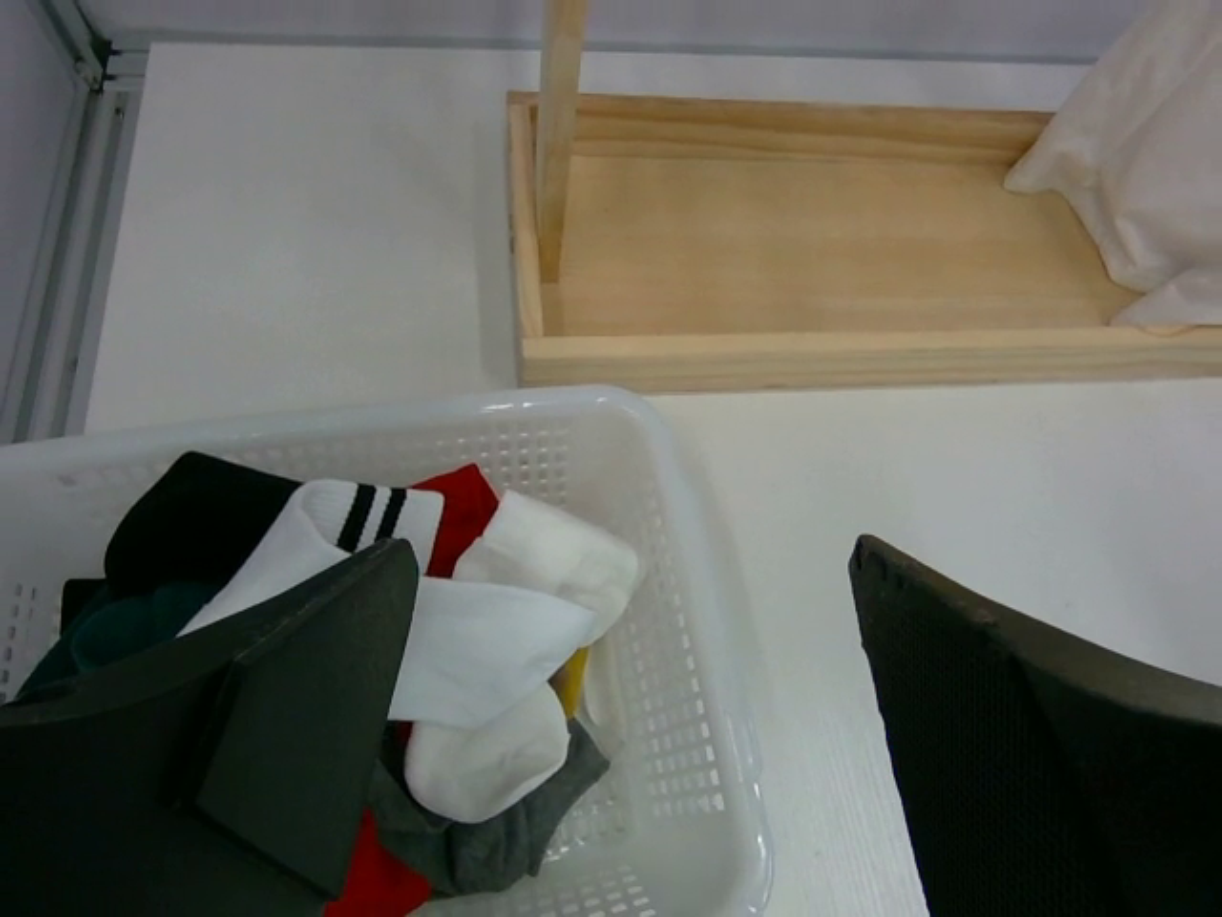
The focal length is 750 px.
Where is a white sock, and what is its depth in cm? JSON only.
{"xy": [464, 774], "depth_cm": 35.7}
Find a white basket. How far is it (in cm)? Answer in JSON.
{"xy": [669, 839], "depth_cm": 36.3}
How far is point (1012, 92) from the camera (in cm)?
72.1
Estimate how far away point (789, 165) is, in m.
0.627
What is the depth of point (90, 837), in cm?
6.5
